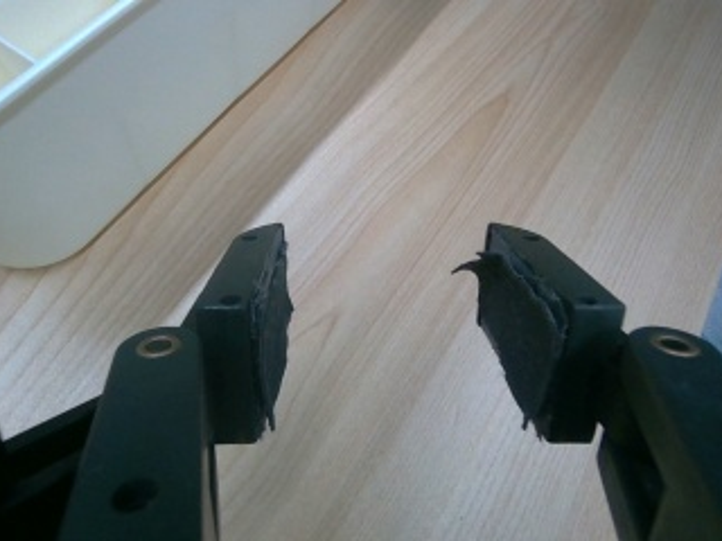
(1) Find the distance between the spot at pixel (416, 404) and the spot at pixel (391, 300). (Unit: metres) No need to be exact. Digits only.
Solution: 0.04
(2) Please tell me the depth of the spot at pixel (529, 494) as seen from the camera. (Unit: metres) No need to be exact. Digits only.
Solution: 0.17
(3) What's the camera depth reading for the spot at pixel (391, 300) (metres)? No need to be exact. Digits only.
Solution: 0.19
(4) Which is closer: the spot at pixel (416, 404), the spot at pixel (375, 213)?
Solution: spot at pixel (416, 404)
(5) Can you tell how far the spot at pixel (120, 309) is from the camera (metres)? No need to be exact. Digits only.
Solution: 0.17
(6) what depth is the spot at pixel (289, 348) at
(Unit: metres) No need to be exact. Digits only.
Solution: 0.18
